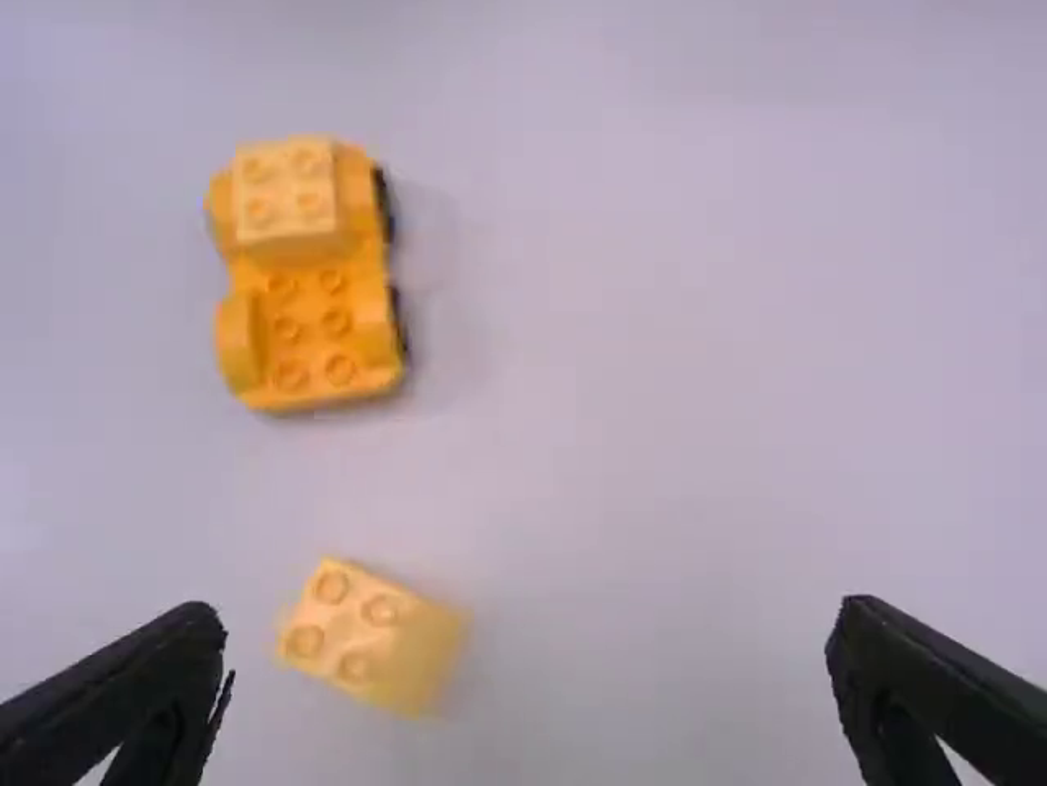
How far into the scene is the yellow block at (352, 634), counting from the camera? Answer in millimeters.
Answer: Its depth is about 175 mm.
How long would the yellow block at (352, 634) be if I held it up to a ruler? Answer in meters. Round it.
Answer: Maybe 0.05 m.
